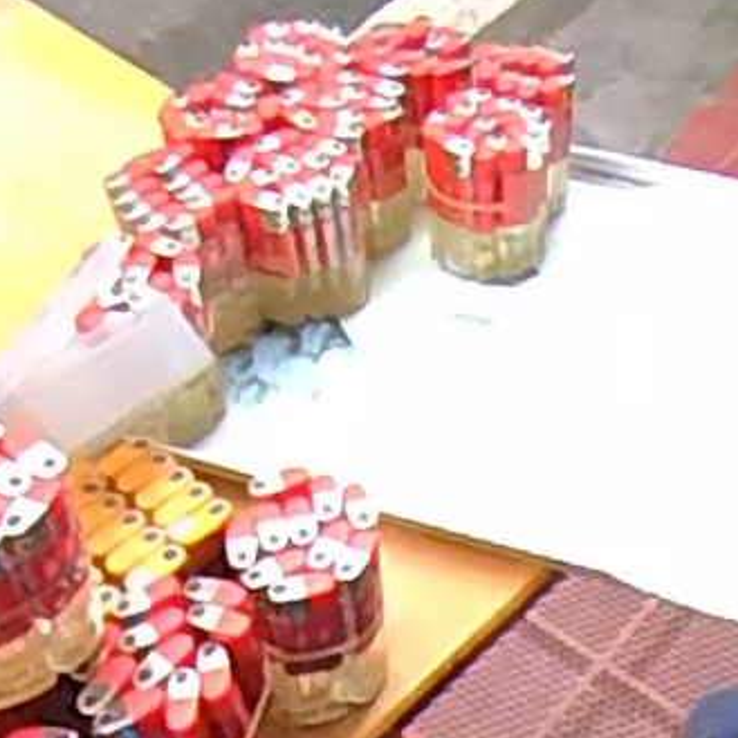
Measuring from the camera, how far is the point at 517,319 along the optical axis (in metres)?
0.696

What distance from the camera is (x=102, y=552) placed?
517 mm

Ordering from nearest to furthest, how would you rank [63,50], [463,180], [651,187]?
[463,180], [651,187], [63,50]

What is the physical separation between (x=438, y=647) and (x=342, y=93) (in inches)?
10.96

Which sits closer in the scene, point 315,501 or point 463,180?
point 315,501

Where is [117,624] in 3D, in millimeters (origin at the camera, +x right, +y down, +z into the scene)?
(-84, 87, 494)

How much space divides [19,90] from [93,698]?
0.459 metres

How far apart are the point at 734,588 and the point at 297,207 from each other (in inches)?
10.03

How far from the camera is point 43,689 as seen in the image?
1.559ft

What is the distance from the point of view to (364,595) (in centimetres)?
51.7

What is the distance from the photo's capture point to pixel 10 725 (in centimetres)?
47.2

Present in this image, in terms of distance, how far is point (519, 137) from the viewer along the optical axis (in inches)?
25.96

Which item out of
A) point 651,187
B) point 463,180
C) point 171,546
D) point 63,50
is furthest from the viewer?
point 63,50

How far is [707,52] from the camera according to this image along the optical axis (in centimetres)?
168.0

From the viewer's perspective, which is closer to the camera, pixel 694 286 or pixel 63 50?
pixel 694 286

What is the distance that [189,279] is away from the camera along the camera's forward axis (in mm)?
613

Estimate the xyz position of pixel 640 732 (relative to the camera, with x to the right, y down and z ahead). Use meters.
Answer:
(0.216, 0.289, 1.115)

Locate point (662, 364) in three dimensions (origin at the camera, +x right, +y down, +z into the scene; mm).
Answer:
(138, -2, 654)

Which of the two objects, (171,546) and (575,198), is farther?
(575,198)

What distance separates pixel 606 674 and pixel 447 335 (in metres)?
0.563

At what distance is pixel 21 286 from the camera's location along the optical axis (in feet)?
2.366

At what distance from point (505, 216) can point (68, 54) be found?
32.2 centimetres

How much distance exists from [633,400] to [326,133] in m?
0.193
